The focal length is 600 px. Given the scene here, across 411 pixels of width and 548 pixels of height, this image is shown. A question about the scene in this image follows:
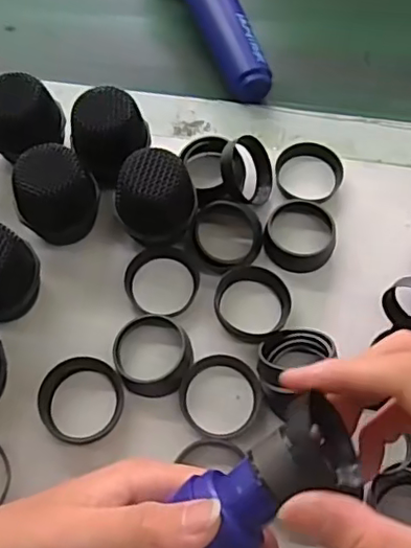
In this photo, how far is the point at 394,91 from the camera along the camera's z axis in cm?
61.7

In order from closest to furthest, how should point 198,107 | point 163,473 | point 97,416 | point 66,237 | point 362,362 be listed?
point 362,362 → point 163,473 → point 97,416 → point 66,237 → point 198,107

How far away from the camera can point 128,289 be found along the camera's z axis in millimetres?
363

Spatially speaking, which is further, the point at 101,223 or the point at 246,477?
the point at 101,223

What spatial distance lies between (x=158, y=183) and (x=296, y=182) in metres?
0.11

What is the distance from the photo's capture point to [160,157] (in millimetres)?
334

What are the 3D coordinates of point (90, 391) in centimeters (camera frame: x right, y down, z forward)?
(-6.3, 6.4, 33.6)

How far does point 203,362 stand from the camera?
0.34 metres

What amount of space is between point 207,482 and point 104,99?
0.729 feet

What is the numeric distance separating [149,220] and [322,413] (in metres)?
0.15

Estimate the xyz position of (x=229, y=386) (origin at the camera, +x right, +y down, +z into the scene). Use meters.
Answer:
(0.014, 0.063, 0.347)

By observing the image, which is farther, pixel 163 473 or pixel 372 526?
pixel 163 473

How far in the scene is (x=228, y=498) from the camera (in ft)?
0.79

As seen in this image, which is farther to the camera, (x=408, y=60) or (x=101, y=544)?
(x=408, y=60)

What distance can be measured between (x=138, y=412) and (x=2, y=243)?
0.12 metres

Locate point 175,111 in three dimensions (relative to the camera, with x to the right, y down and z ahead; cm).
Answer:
(-2.2, -11.6, 42.1)

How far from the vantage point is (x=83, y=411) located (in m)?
0.33

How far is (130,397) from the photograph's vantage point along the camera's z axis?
335 mm

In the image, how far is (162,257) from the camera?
0.37 metres

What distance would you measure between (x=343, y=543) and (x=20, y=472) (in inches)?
7.15

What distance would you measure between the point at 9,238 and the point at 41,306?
0.06 meters

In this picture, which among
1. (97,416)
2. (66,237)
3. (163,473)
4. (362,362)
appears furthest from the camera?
(66,237)

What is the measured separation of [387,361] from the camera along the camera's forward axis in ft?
0.76
